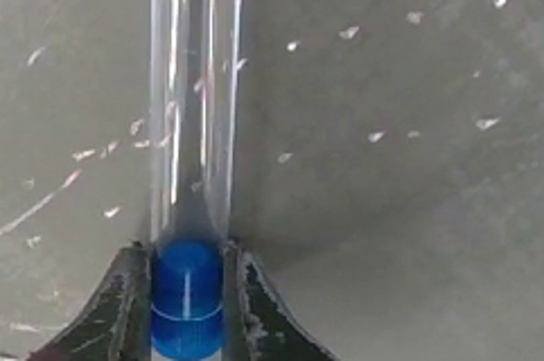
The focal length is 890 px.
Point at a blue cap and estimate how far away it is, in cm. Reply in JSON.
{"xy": [186, 326], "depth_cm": 14.4}
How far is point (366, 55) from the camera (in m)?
0.132
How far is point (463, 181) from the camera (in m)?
0.139
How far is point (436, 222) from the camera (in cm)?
14.3
